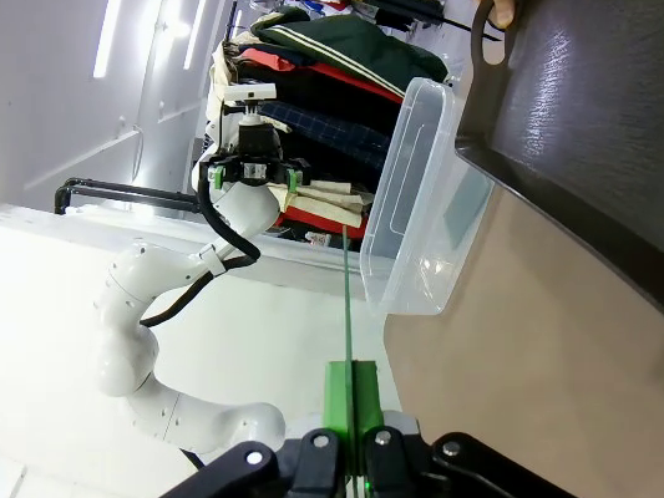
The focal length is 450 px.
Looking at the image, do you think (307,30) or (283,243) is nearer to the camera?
(307,30)

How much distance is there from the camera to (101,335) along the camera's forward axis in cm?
73.3

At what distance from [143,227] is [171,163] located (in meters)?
3.554

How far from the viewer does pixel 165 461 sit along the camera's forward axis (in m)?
2.198

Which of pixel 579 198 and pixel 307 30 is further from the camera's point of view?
pixel 307 30

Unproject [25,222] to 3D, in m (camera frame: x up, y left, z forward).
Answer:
(0.136, 1.437, 1.765)

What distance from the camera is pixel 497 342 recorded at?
47.1cm

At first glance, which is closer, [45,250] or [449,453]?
[449,453]

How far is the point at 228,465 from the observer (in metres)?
0.105

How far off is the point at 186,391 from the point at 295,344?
60.3 centimetres

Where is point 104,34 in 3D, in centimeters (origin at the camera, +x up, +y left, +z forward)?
(149.9, 158.9, 259.9)

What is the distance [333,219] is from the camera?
189.0 cm

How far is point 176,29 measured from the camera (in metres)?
4.146

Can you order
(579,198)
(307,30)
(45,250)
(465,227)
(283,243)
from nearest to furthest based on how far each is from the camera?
(579,198) < (465,227) < (307,30) < (45,250) < (283,243)

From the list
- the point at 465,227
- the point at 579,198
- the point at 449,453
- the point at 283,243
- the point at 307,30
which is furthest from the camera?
the point at 283,243

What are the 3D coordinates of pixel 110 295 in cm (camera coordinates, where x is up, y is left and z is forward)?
(-8.0, 39.3, 72.6)

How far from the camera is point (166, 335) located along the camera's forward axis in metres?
1.890

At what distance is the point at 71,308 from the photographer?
1835 mm

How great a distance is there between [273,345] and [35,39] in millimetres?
2015

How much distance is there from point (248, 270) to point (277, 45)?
933mm

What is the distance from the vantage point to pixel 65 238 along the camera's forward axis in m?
1.740

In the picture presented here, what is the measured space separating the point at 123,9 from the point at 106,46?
1.280 feet

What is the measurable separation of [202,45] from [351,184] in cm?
456.2
